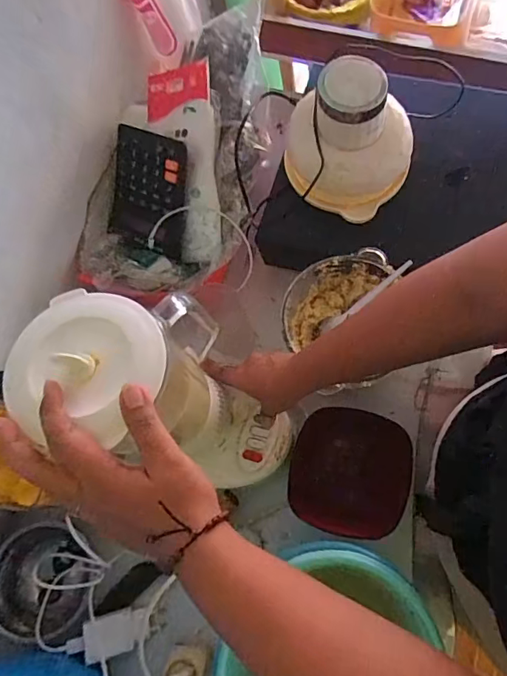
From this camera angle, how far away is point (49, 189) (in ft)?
2.060

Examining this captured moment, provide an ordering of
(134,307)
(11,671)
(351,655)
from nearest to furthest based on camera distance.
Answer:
1. (351,655)
2. (134,307)
3. (11,671)

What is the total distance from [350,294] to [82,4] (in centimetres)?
48.6

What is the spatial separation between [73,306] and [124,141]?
39.9cm

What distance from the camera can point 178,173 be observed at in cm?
65.1

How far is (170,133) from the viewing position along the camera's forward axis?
26.21 inches

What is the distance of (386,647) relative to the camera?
29.5 centimetres

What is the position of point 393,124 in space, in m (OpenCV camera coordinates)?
(0.190, -0.288, 0.592)

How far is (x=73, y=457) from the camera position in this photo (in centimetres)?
35.2

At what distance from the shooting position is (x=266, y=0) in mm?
788

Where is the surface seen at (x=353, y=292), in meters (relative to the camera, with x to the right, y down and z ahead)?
(0.147, -0.066, 0.649)

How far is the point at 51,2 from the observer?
55.2cm

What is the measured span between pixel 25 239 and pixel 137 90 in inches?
10.98

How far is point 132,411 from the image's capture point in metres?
0.349

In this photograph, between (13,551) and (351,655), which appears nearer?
(351,655)

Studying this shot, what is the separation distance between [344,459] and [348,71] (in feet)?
1.564

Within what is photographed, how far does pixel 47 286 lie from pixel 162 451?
395 millimetres

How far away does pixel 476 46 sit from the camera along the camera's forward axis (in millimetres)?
718

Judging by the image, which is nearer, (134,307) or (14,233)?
(134,307)

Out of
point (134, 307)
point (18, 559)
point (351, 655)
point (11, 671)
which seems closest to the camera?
point (351, 655)

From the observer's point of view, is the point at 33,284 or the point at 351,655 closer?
the point at 351,655

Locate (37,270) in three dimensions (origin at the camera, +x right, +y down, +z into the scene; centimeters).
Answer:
(-25.6, -8.8, 63.8)

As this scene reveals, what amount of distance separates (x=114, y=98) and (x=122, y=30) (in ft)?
0.337
